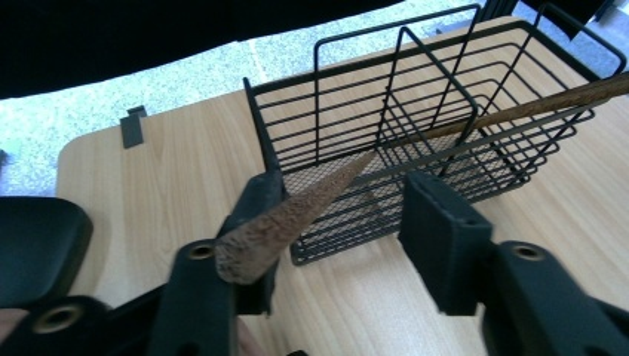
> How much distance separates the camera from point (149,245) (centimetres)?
27.9 centimetres
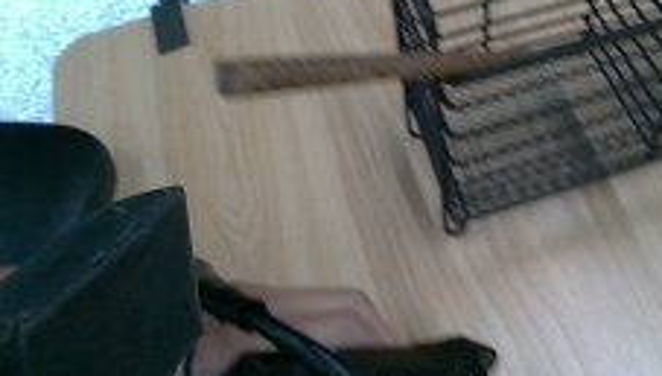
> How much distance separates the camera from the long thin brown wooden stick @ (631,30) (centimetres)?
19.5 centimetres
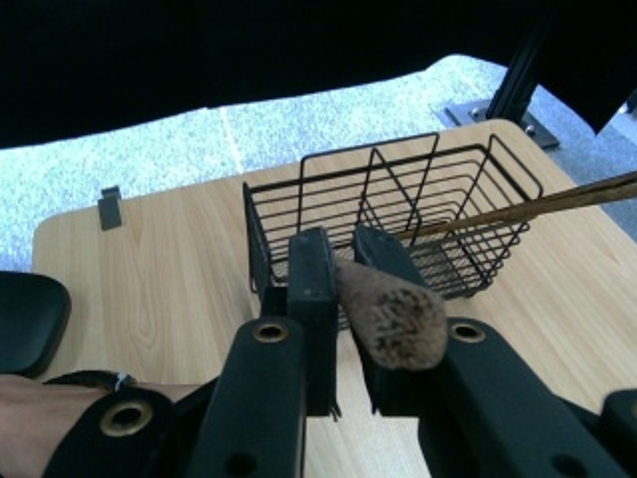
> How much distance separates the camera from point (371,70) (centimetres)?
143.3 centimetres
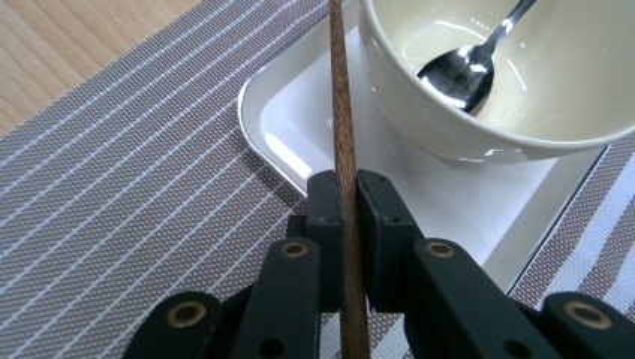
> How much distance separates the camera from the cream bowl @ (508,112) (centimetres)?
17.0 centimetres
